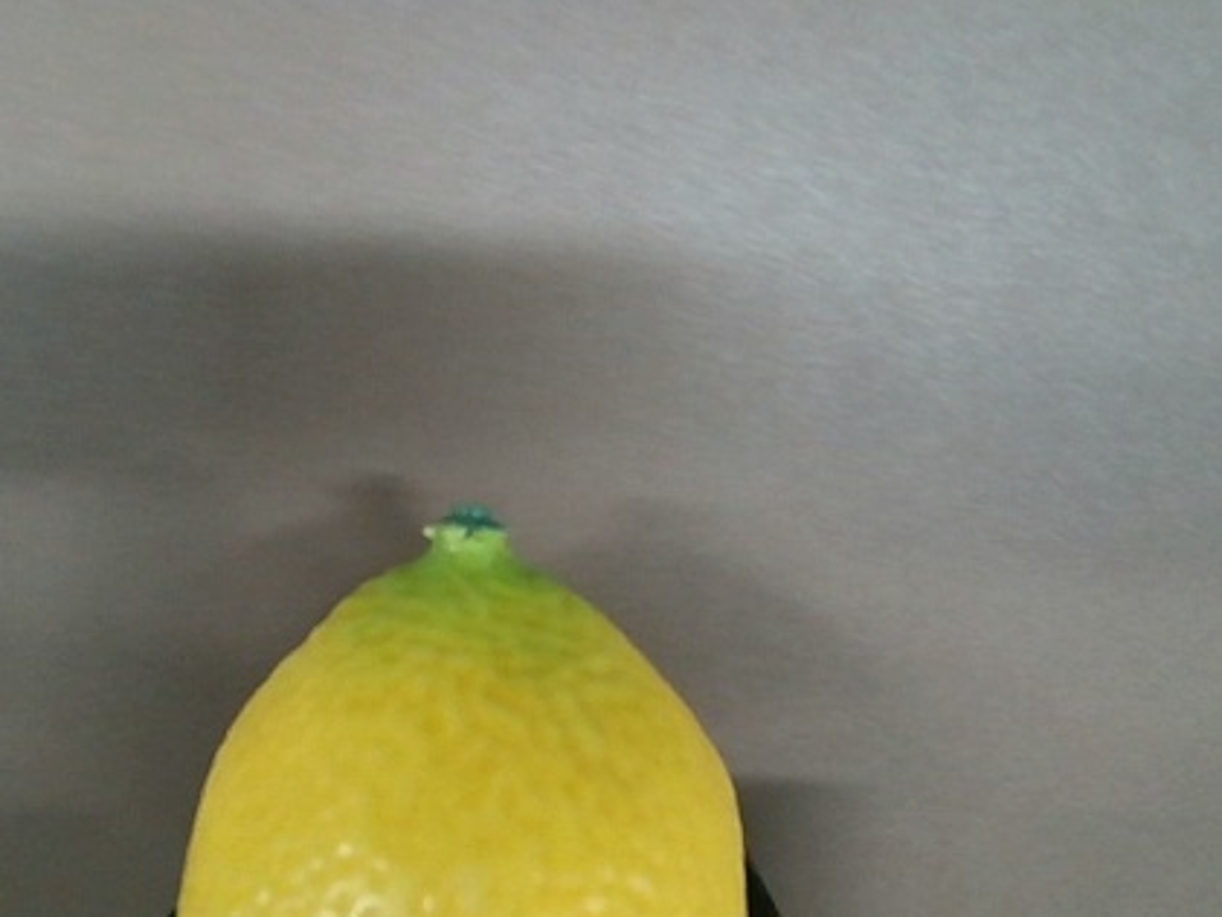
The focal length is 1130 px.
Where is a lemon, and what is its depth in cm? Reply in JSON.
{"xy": [462, 895], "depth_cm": 9.6}
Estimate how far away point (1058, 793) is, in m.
0.157
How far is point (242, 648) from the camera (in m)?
0.153
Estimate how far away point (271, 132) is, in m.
0.142
